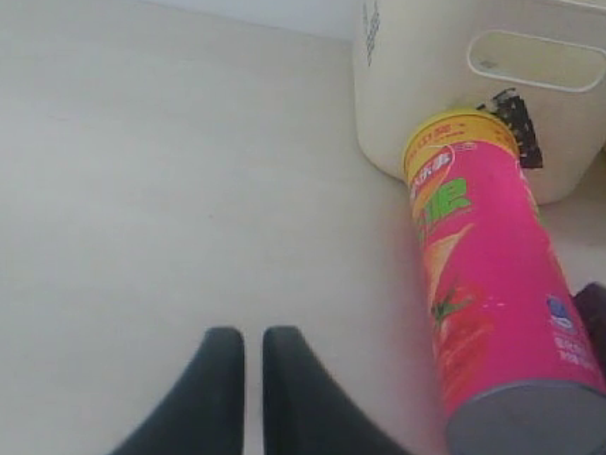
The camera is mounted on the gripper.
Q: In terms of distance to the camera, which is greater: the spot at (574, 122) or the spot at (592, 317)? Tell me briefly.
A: That would be the spot at (574, 122).
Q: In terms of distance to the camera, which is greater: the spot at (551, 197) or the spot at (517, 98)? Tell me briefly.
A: That would be the spot at (551, 197).
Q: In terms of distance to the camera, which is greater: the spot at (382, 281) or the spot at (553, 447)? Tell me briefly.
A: That would be the spot at (382, 281).
